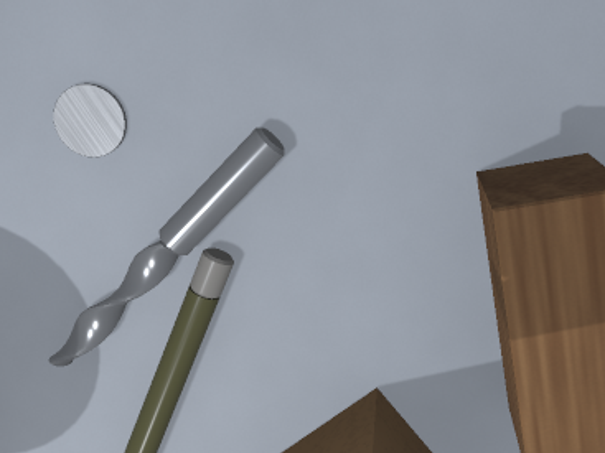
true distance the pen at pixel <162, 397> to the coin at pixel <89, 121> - 92 mm
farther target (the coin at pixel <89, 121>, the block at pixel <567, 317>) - the coin
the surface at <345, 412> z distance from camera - 269 mm
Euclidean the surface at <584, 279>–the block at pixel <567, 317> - 11 mm
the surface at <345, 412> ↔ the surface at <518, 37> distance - 133 mm
